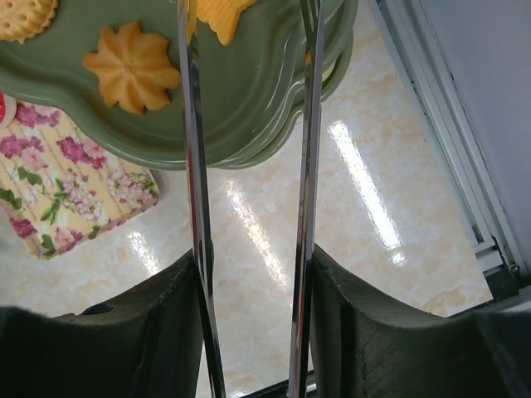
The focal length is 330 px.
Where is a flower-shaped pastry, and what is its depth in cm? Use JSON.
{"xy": [135, 72], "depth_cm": 15.0}
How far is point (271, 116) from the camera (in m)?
0.157
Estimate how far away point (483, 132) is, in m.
0.405
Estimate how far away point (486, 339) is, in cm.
3.3
